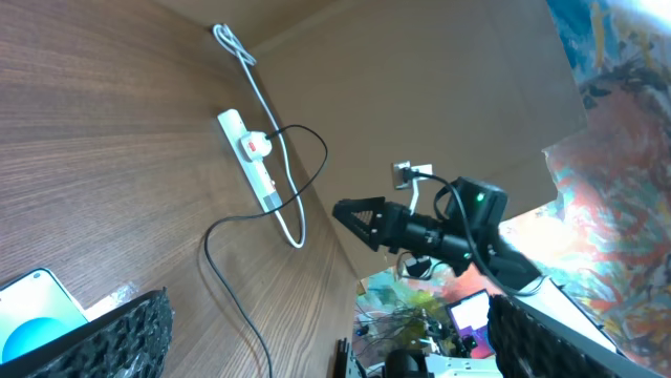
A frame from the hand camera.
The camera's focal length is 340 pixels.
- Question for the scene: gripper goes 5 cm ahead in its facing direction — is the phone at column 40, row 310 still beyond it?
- Yes
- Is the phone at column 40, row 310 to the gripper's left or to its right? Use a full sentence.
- For alignment with the phone at column 40, row 310, the direction of travel is left.
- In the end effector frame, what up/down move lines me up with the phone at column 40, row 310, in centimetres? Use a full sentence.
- Seen from the wrist camera, the phone at column 40, row 310 sits off the gripper axis vertically, at 9.7 cm down.
